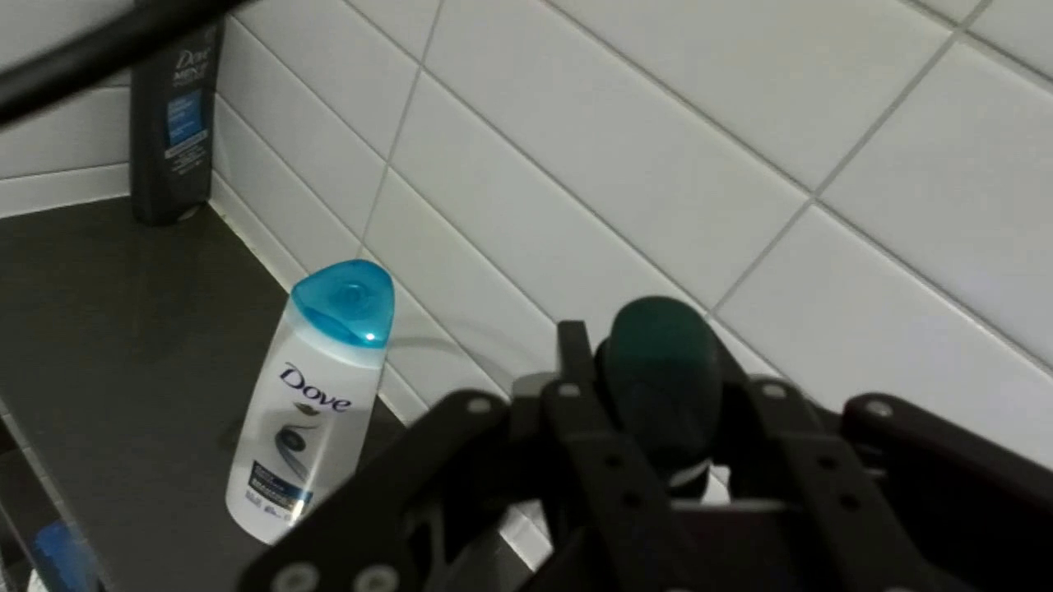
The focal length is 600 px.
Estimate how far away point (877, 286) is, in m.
0.26
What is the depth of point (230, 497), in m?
0.39
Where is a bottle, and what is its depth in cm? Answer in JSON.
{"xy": [305, 426], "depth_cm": 31.7}
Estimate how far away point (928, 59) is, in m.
0.22
